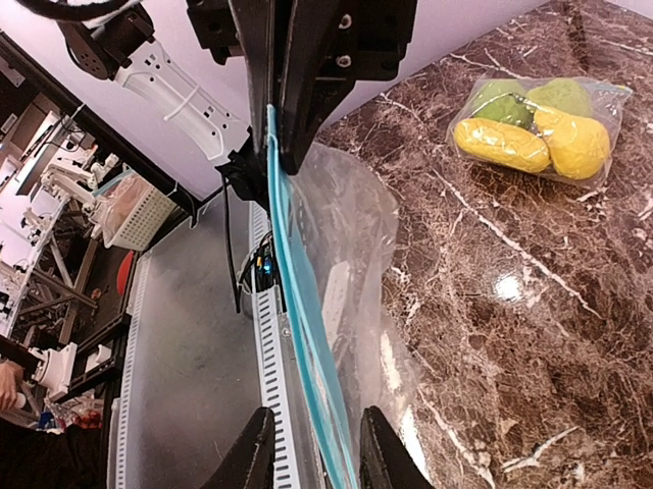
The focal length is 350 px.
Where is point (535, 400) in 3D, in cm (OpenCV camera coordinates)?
(18.4, 13.1, 23.4)

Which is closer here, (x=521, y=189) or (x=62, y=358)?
(x=521, y=189)

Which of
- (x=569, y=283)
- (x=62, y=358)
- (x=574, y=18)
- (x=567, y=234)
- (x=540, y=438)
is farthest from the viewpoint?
(x=62, y=358)

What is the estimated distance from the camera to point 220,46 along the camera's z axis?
152 millimetres

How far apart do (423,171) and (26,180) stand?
941 mm

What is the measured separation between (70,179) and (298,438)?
1.216 meters

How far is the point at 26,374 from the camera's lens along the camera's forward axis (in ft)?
2.151

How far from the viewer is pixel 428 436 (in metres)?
0.271

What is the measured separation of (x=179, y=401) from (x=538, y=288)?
1.654ft

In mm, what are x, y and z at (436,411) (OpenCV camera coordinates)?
(109, 151, 281)

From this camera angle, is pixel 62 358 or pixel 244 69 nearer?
pixel 244 69

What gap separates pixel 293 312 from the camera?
109mm

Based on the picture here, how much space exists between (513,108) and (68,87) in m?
0.757

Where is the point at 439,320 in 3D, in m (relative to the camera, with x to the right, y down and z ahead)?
(0.122, 0.075, 0.329)

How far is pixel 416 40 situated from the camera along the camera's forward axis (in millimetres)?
565

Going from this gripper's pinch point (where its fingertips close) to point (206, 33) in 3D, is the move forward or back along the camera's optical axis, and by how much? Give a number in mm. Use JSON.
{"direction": "forward", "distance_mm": 46}

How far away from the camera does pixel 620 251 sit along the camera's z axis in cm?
24.5

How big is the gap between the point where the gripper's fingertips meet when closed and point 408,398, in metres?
0.243

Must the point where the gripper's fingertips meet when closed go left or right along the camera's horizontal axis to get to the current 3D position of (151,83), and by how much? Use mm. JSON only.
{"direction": "left", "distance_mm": 201}

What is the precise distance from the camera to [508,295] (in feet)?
0.981

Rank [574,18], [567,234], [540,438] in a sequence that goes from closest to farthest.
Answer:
[540,438]
[567,234]
[574,18]

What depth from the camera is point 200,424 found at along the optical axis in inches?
16.73

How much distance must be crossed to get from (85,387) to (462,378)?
0.826 meters

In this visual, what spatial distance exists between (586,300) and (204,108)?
0.476 meters

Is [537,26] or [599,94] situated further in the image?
[537,26]

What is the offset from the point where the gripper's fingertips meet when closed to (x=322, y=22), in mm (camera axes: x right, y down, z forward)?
(2, -124, 4)

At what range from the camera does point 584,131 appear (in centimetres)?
26.0
